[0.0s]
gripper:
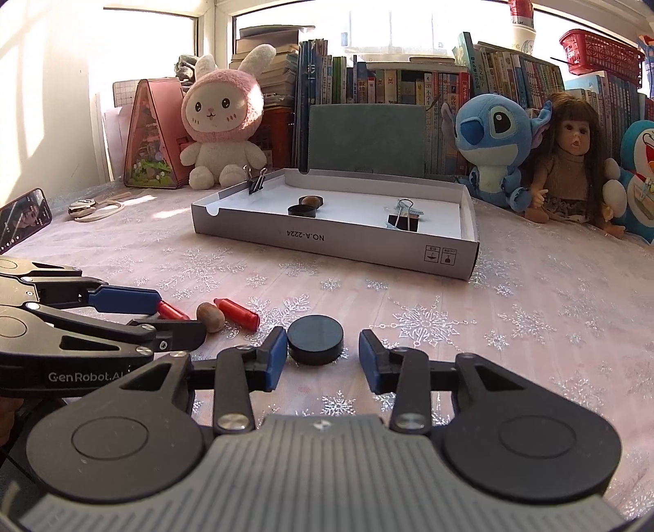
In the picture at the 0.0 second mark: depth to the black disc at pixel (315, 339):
15.8 cm
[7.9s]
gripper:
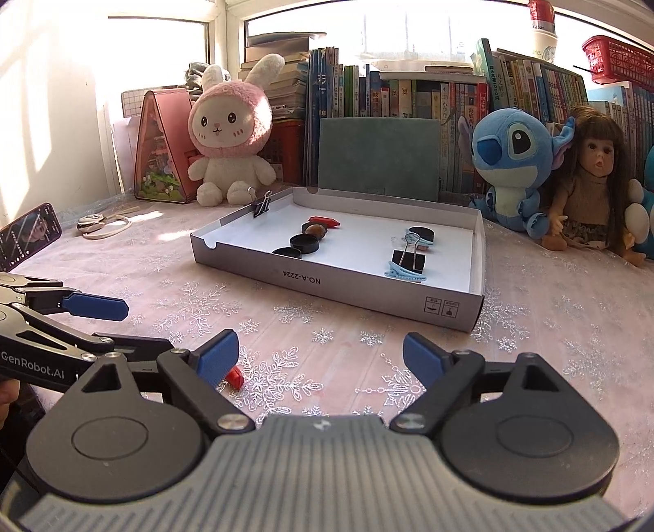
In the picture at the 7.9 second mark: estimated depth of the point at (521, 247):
34.8 cm
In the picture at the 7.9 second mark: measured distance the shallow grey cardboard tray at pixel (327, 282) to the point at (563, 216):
34.3 cm
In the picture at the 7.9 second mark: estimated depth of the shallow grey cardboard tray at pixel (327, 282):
25.6 cm
